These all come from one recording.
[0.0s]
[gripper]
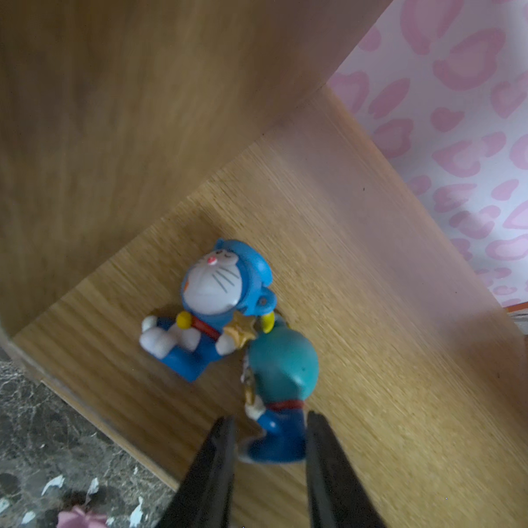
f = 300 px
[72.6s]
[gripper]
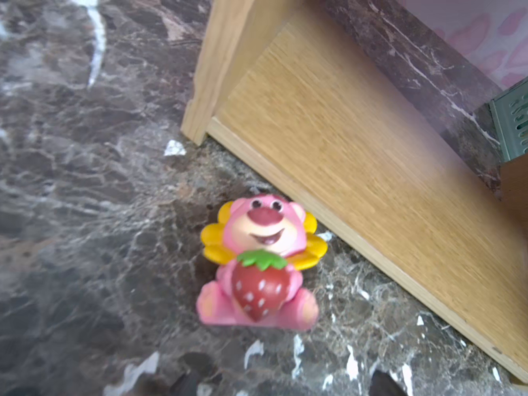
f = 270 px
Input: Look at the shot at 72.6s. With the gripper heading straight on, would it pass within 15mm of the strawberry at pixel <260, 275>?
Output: no
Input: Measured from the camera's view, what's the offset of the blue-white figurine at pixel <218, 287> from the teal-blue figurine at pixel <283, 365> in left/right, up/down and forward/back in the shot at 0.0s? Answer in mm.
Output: left: 21mm / up: 25mm / back: 3mm
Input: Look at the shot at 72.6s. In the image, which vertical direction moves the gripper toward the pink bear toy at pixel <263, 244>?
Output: up
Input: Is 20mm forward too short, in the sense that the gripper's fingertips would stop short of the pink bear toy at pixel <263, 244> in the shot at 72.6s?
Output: yes
